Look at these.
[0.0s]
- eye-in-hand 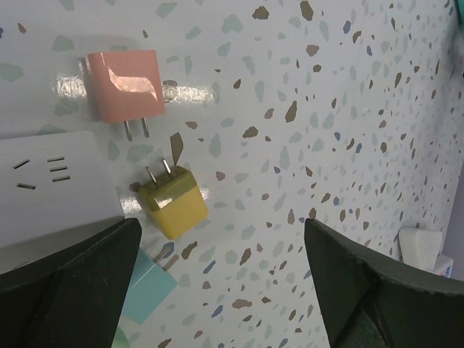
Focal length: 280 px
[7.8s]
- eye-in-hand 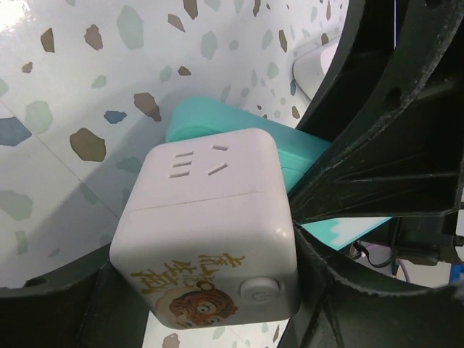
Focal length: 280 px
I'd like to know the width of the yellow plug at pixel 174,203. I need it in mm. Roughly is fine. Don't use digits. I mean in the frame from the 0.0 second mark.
forty-three millimetres
